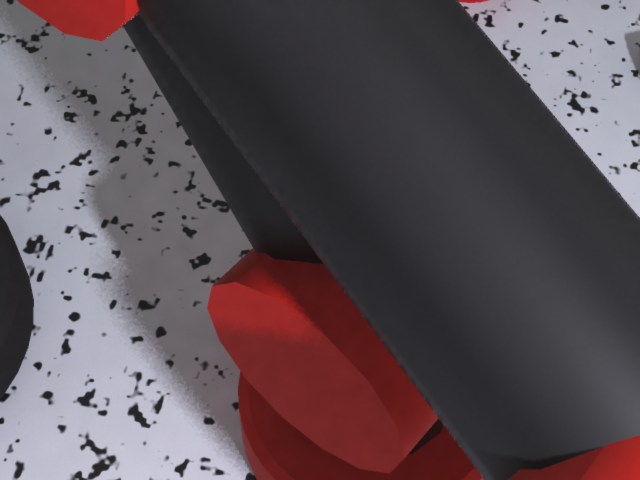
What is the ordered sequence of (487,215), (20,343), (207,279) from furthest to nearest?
(207,279)
(20,343)
(487,215)

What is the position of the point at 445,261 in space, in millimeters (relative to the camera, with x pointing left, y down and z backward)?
(-26, 4, -219)

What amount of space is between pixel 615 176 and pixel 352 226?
331mm

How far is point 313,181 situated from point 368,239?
0.02 meters

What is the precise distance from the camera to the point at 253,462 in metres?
0.42

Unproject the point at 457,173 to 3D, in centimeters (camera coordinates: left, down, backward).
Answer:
(-2.8, -1.4, -22.0)

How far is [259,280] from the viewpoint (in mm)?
322

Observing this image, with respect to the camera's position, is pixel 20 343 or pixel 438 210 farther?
pixel 20 343

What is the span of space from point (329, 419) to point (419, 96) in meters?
0.15

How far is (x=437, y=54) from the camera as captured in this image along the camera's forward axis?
0.23 m

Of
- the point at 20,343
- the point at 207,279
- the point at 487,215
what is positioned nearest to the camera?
the point at 487,215

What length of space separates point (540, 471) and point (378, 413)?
4.22 inches

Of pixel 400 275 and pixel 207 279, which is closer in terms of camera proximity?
pixel 400 275

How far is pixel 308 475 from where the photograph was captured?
15.79 inches

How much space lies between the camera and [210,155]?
311 millimetres

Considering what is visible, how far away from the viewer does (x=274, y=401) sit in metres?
0.38

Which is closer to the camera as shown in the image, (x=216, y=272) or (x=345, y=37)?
(x=345, y=37)

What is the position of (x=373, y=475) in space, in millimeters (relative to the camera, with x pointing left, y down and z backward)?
(-20, 89, -402)

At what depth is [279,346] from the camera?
0.34 metres

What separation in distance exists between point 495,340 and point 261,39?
83mm

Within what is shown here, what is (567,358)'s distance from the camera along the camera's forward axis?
0.691 feet

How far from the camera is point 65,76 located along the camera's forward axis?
559 millimetres

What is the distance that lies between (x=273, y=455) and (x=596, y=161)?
236 mm
